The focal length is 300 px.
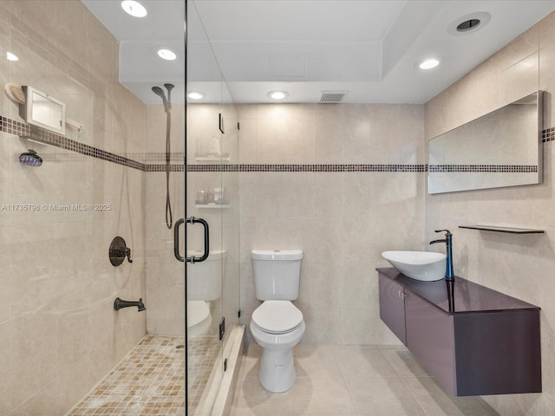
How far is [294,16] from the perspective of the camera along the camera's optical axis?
5.99ft

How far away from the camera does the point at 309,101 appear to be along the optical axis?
2.51m

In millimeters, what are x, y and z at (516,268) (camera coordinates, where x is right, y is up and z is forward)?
(1280, -323, 1585)

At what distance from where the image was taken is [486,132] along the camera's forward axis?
1.82 meters

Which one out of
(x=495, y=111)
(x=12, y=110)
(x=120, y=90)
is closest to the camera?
(x=12, y=110)

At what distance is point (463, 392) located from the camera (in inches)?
55.9

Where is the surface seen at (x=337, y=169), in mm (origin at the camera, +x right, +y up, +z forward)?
(519, 332, 2547)

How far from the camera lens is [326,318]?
2.57 metres

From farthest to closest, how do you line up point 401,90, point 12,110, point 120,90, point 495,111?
point 401,90
point 495,111
point 120,90
point 12,110

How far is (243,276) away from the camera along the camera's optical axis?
2.57m

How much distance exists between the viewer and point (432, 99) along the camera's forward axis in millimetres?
2441

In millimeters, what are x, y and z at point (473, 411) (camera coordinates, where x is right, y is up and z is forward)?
(1179, -1226, 1783)

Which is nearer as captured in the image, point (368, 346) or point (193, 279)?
point (193, 279)

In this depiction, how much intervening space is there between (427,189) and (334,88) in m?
1.17

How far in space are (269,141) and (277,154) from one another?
5.2 inches

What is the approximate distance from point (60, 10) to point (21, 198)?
0.71m

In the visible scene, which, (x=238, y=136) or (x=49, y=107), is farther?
(x=238, y=136)

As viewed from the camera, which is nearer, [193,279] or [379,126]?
[193,279]

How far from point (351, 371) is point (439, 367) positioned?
2.68ft

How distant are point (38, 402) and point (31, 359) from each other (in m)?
0.16

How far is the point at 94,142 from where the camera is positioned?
1217 millimetres

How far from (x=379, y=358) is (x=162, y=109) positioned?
236 cm

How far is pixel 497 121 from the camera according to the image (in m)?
1.72
